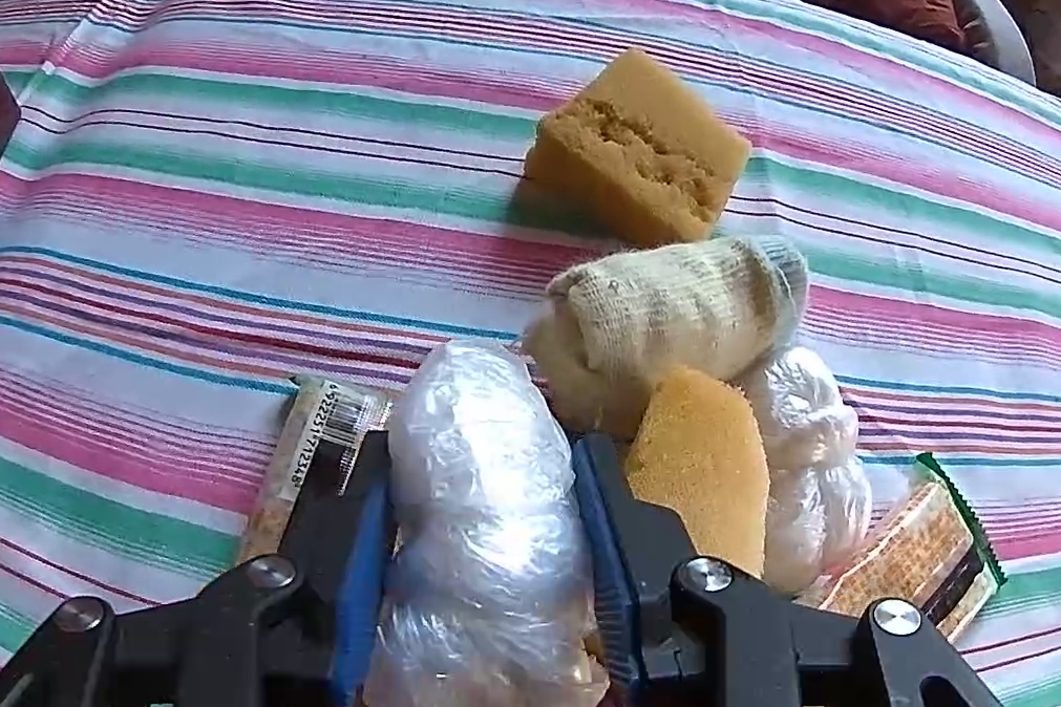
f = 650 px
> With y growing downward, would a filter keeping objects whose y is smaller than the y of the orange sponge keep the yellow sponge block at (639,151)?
yes
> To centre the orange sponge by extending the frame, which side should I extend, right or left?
right
